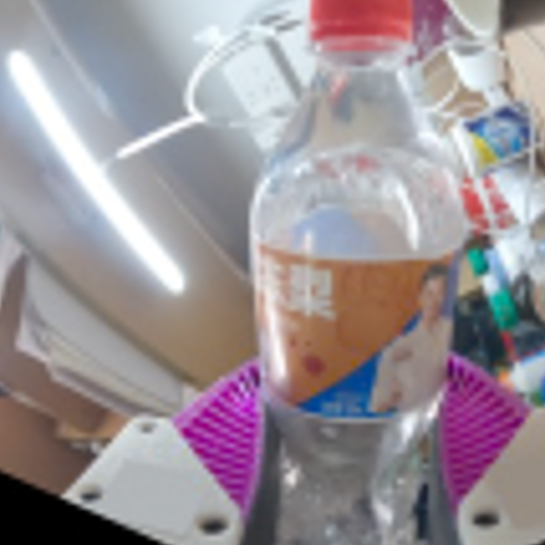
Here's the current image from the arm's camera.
The camera is separated from the spot at (501,129) by 36.7cm.
The camera is separated from the spot at (165,297) by 53.7cm.
The camera is separated from the spot at (231,364) by 62.0cm.
The camera is separated from the spot at (68,338) by 38.0cm.
The camera is separated from the spot at (28,450) by 77.6cm.
The camera is separated from the spot at (262,17) by 55.8cm.
